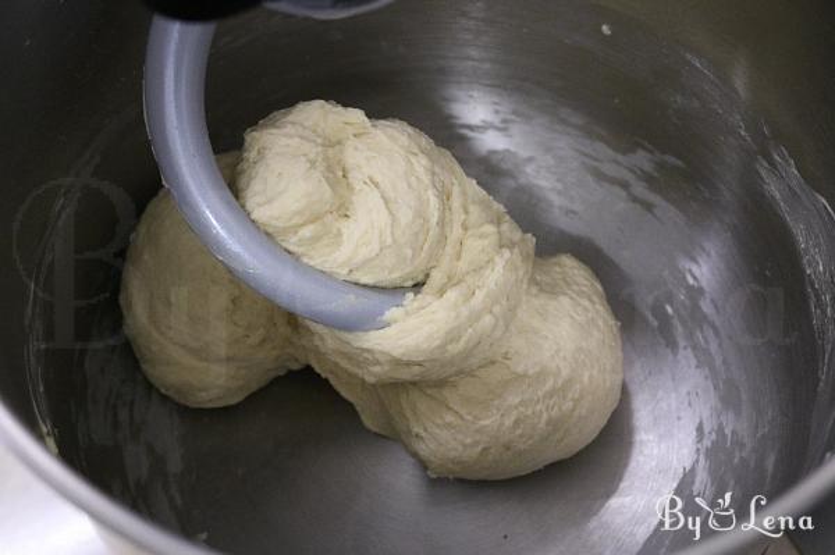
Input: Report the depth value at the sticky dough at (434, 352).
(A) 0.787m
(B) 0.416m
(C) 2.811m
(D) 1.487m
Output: B
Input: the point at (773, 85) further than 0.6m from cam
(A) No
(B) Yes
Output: A
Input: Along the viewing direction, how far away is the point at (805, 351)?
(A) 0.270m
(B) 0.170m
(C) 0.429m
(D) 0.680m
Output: C
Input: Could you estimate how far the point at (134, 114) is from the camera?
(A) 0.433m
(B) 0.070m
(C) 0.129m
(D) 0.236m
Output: A
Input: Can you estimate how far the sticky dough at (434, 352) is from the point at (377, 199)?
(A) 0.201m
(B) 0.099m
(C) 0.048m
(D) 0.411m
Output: C
